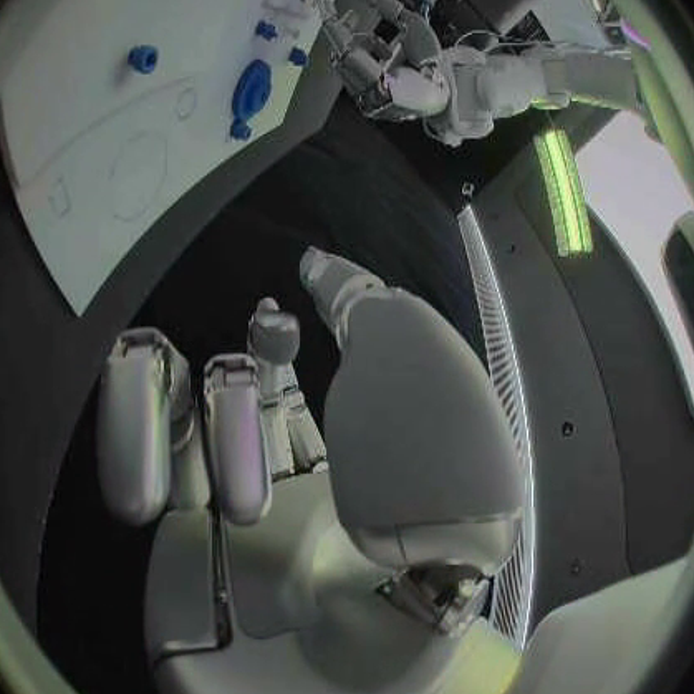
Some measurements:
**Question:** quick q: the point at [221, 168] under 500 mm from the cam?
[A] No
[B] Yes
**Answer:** B

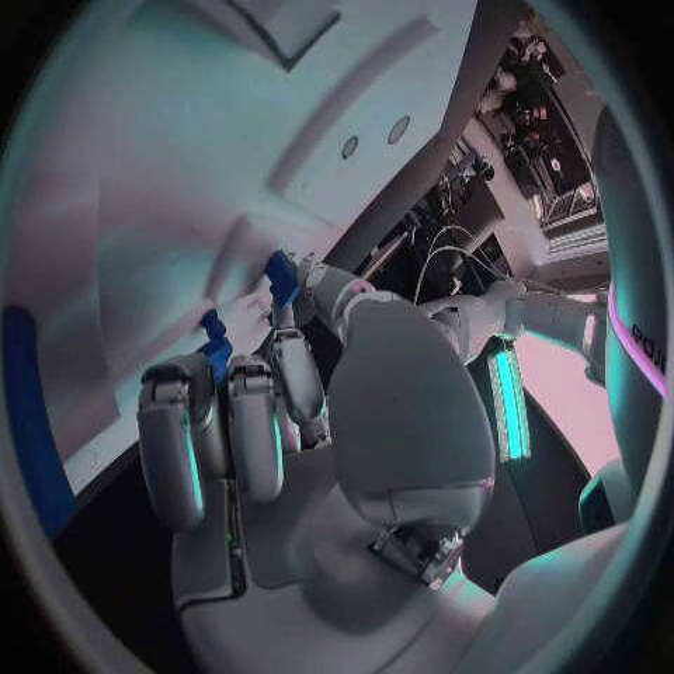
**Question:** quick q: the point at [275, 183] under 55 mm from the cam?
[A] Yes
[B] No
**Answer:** B

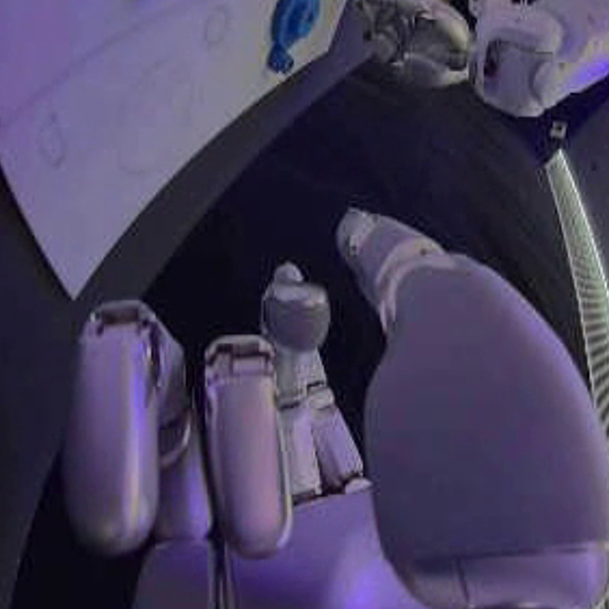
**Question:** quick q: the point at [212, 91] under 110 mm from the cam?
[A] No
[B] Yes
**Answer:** A

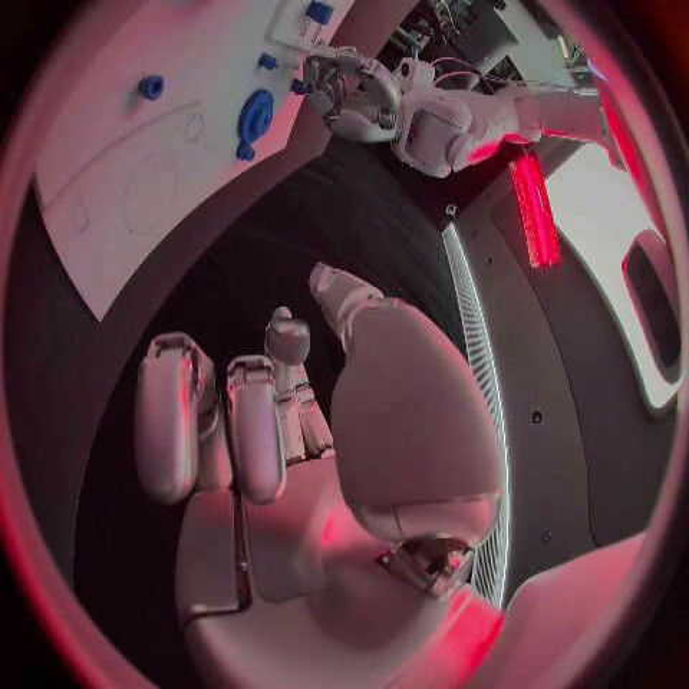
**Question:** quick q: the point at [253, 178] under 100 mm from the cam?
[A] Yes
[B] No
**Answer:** B

